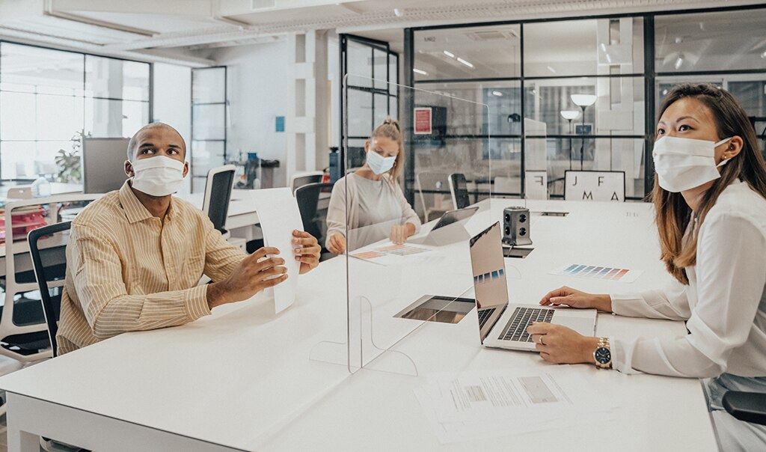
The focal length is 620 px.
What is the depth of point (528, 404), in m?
1.127
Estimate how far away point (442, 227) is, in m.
1.770
